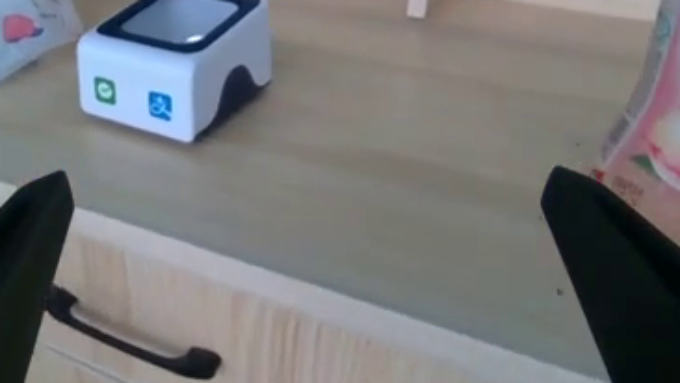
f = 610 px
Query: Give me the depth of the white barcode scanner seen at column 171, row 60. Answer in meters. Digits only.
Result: 0.365
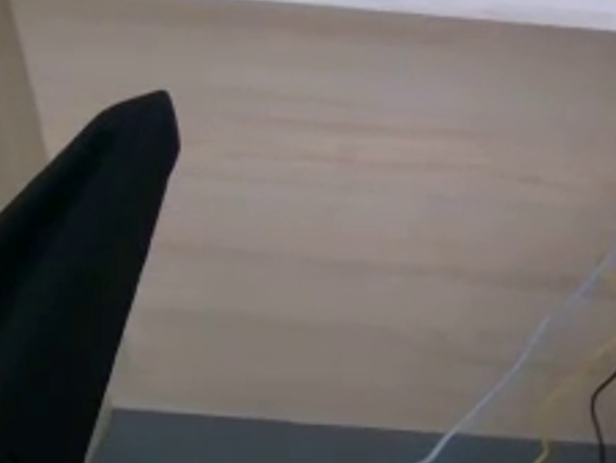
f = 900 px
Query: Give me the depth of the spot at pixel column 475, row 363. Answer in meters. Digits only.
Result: 1.098
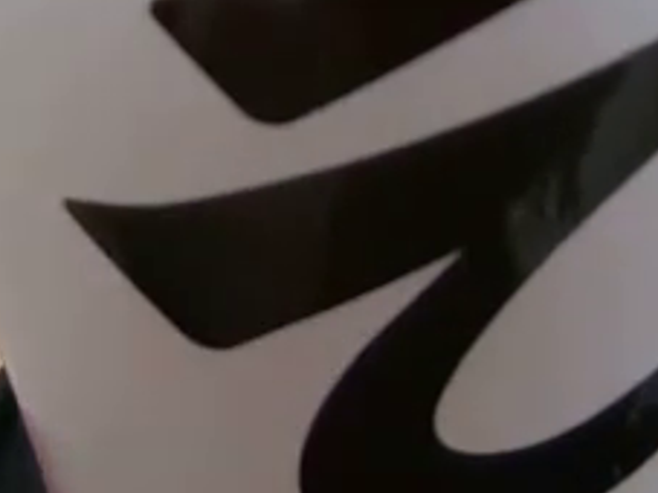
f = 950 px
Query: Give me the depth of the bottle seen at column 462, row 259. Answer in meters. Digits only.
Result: 0.054
